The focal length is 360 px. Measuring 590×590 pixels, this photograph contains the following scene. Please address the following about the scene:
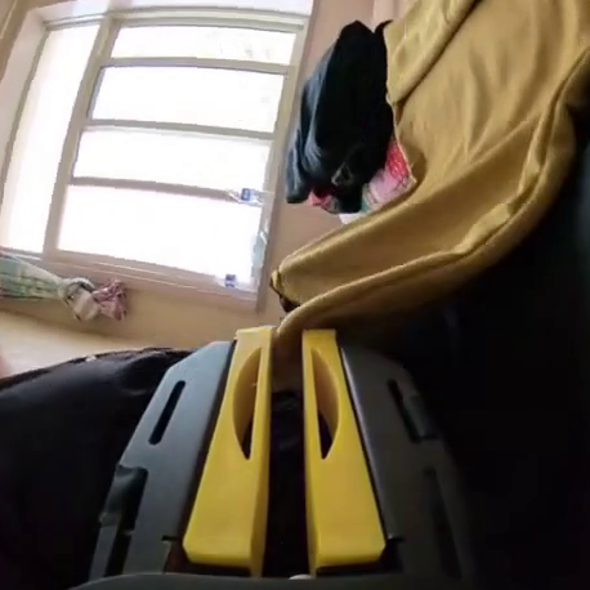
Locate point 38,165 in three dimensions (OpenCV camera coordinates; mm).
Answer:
(-1861, -1009, 2152)

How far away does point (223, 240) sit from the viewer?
2164 mm

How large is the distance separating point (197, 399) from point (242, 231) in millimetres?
2132

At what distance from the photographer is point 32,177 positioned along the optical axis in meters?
2.158

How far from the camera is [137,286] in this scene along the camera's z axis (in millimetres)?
2048

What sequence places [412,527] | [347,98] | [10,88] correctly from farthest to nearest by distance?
[10,88]
[347,98]
[412,527]

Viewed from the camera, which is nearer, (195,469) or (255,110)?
(195,469)

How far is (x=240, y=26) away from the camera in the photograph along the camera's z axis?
2.072m

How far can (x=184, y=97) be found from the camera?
2111 millimetres

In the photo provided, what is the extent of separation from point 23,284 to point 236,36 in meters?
2.116

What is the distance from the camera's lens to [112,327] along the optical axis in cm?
201.9

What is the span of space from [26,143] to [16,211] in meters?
0.531

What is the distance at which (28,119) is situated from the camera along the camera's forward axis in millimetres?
2125

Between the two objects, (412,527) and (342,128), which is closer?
(412,527)

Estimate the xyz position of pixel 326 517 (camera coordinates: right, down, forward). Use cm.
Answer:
(0.7, 4.2, 6.0)

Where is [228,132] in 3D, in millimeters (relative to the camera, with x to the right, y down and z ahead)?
(-400, -1020, 2103)

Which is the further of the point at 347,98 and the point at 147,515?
the point at 347,98

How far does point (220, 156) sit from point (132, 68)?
0.988 metres

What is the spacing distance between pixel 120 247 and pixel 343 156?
6.190 feet

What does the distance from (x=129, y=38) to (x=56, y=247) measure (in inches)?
63.63

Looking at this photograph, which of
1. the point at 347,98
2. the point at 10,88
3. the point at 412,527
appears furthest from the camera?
the point at 10,88

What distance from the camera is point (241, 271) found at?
2167 mm

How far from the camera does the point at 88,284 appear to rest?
1.909 meters
